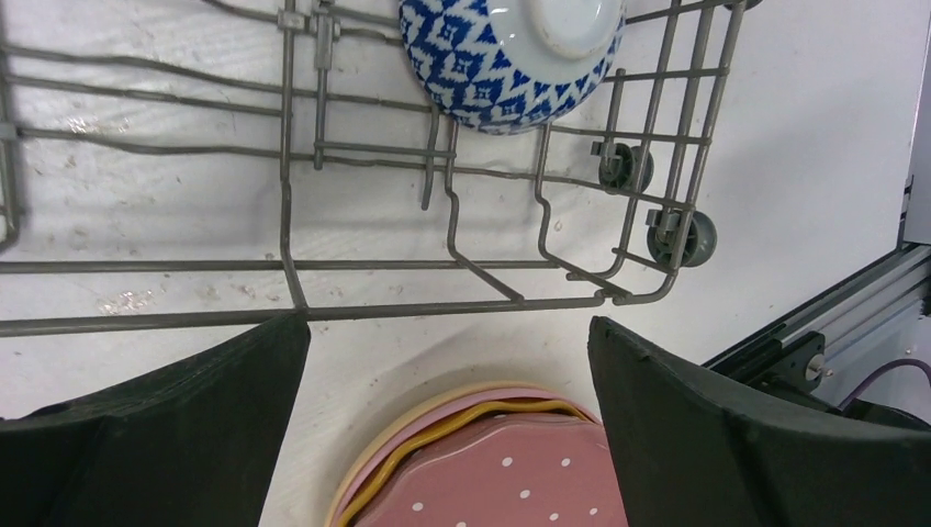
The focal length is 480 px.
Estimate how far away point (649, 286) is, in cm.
35.5
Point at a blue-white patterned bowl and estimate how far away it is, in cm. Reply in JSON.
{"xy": [512, 57], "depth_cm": 19.6}
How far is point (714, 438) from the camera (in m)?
0.074
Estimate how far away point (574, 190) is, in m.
0.302
